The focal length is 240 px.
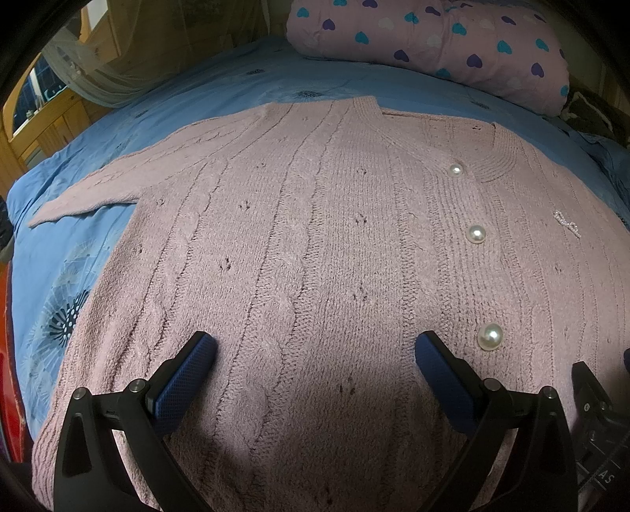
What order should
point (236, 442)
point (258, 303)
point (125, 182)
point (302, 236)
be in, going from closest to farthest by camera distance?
point (236, 442) → point (258, 303) → point (302, 236) → point (125, 182)

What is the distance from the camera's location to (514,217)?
0.433 feet

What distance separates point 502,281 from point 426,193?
0.251 ft

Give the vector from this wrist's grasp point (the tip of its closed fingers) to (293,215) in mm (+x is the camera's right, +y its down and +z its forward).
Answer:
(-13, -63, 13)

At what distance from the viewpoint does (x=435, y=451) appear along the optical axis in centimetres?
6.7

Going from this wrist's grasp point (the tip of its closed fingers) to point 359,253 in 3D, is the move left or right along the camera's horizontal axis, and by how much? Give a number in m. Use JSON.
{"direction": "right", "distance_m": 0.024}

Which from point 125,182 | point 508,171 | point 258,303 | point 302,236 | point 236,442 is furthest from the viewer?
point 125,182

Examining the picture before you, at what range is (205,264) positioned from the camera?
12.7cm

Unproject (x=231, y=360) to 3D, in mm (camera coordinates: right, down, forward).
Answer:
(-37, 43, 97)

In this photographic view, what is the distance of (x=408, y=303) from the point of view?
10.8 cm

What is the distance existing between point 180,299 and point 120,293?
0.05 meters

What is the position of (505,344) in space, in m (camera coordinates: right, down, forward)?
(0.094, 0.040, 0.087)

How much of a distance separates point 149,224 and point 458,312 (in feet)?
0.67

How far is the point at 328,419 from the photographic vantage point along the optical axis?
81mm

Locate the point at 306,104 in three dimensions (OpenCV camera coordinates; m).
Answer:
(-0.010, -0.194, 0.254)

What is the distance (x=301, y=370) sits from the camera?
3.70 inches

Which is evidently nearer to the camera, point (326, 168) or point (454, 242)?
point (454, 242)

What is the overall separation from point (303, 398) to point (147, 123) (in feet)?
1.85

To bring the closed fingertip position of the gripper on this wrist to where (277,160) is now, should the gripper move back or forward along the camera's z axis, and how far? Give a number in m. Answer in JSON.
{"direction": "forward", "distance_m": 0.049}

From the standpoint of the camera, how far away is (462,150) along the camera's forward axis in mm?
185

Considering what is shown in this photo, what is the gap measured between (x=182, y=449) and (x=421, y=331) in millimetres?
121

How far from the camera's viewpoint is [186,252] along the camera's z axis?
0.13 metres

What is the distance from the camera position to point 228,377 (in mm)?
92

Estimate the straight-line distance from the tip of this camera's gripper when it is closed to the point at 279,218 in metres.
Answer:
0.07

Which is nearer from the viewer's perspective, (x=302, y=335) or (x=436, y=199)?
(x=302, y=335)

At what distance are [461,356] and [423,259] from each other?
54 millimetres

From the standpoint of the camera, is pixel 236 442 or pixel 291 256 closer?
pixel 236 442
